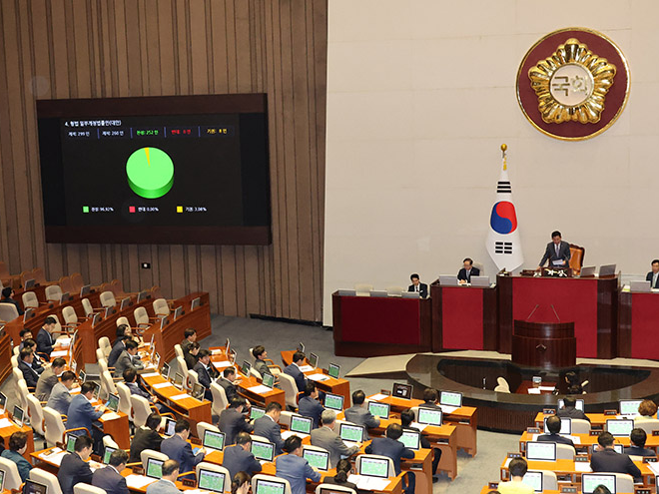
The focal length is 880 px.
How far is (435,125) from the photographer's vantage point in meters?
15.2

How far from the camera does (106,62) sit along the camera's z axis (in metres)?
18.3

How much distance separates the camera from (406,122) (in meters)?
15.3

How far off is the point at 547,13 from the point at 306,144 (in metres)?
5.27

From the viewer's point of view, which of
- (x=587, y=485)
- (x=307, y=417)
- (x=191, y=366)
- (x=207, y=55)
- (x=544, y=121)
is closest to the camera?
(x=587, y=485)

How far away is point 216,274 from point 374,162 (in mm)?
4666

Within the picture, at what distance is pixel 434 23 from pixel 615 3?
2979 mm

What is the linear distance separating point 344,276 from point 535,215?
363 centimetres

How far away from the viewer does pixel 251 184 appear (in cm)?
1717

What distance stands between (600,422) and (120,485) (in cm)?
504

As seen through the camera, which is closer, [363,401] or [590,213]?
[363,401]

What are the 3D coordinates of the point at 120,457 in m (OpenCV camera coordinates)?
(-1.70, 1.72, 7.17)

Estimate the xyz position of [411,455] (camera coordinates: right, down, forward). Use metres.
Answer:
(0.77, 1.94, 8.12)

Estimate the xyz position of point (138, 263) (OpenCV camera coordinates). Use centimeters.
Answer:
(-407, 36, 1875)

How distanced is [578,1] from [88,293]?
1019 centimetres

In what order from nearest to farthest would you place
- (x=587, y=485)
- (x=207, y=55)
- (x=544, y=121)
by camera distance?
(x=587, y=485) < (x=544, y=121) < (x=207, y=55)

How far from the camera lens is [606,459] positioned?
24.5 ft

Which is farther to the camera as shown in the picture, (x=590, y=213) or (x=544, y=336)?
(x=590, y=213)

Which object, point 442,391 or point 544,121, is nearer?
point 442,391

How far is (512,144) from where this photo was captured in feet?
48.6

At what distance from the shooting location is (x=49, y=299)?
662 inches

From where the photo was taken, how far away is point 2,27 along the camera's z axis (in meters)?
19.1

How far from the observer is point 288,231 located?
17.6m
